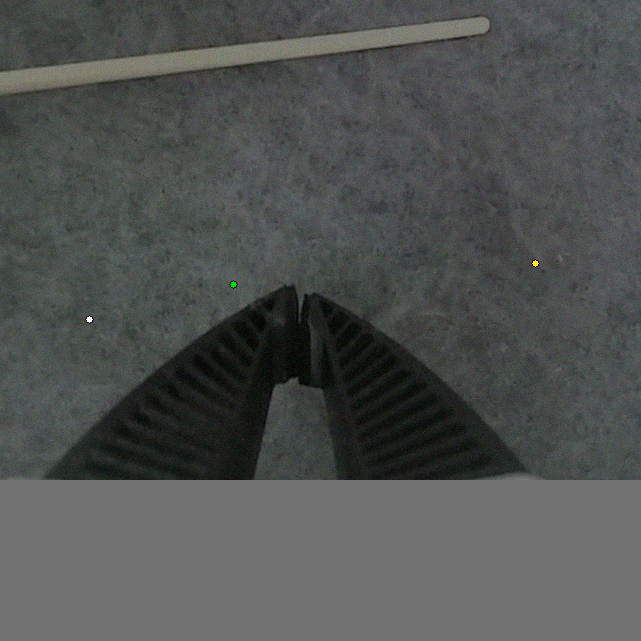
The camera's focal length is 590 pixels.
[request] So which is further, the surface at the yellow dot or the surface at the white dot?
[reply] The surface at the yellow dot.
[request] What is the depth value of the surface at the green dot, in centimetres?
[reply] 16.3 centimeters.
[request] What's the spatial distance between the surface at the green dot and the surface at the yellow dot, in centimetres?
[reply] 9.5 centimeters.
